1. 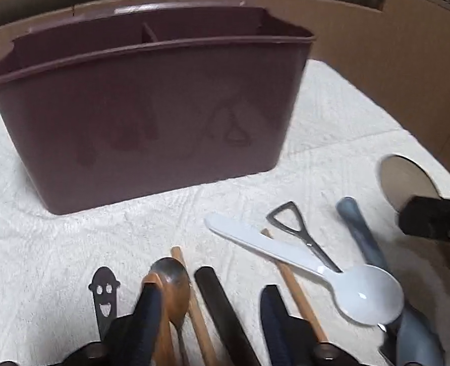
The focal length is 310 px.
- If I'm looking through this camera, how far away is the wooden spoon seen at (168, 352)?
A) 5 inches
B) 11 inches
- A
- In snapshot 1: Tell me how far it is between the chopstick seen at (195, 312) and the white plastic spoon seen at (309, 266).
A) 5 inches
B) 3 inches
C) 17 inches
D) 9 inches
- B
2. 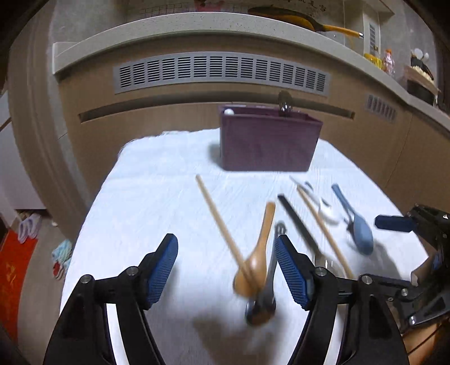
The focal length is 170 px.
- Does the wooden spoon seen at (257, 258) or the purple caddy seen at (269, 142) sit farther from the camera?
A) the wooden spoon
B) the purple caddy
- B
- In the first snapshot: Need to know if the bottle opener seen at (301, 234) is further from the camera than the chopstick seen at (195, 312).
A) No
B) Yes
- B
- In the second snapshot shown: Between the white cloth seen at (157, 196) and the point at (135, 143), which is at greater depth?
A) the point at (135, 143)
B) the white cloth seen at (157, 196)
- A
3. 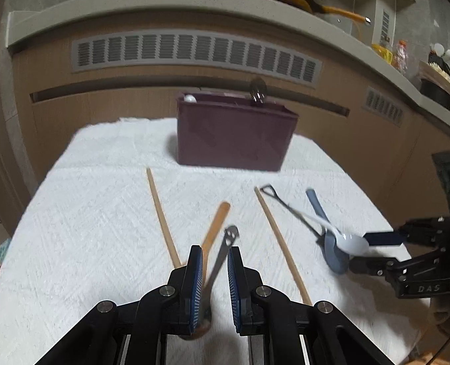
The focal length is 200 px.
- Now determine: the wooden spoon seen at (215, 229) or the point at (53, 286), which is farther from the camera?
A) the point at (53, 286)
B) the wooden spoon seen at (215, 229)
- B
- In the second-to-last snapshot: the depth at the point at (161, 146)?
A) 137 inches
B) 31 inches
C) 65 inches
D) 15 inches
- D
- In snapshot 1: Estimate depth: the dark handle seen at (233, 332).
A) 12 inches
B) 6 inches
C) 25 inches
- B
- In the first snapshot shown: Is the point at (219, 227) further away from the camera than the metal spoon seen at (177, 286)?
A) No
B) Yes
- B
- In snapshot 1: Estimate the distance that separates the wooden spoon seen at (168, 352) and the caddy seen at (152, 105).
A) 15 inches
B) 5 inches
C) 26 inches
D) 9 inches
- B
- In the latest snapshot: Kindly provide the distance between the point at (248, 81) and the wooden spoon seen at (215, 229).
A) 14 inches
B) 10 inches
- A
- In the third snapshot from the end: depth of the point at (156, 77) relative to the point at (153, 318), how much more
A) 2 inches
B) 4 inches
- A
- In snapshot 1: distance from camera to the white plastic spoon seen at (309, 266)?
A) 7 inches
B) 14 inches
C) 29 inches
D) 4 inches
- A
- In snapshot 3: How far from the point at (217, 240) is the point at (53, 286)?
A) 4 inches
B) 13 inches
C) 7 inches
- C
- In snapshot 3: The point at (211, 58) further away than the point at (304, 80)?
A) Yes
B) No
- B
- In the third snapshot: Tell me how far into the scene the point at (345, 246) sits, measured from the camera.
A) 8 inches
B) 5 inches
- A
